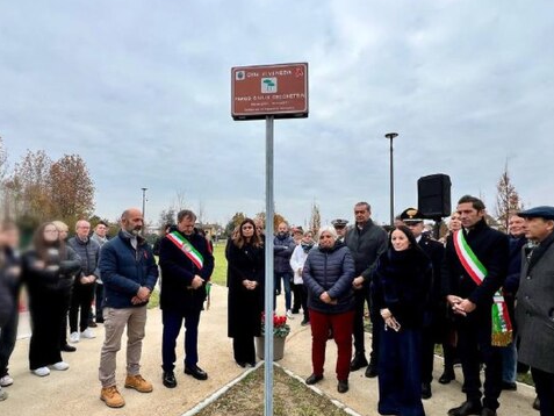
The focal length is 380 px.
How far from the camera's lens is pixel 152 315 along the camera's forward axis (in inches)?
330

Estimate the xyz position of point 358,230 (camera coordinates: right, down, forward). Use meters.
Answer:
(1.15, 0.34, 5.48)

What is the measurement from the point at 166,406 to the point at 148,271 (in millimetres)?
1448

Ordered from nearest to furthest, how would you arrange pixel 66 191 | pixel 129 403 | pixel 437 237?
pixel 66 191 < pixel 129 403 < pixel 437 237

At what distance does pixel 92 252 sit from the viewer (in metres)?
2.90

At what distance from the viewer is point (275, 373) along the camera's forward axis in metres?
4.99

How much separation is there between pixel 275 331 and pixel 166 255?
2.00 meters

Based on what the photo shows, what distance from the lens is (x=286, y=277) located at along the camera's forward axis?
9.04 meters

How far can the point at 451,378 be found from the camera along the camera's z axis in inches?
197

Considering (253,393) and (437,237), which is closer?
(253,393)

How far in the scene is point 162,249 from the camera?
439 cm

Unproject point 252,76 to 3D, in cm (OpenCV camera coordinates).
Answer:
(-23, -117, 339)

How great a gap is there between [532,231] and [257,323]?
3.52 meters

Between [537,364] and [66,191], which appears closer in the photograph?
[66,191]

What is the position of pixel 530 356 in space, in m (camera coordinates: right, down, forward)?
(2.15, 1.28, 3.32)

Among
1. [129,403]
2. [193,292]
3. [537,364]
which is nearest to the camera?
[537,364]

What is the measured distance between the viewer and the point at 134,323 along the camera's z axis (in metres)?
4.15

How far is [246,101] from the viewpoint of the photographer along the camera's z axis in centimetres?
341

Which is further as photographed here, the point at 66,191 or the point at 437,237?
the point at 437,237

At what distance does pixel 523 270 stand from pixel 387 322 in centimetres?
134

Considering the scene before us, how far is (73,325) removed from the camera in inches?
224

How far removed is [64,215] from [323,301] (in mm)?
3816

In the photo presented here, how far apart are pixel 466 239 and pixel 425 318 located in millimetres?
1099
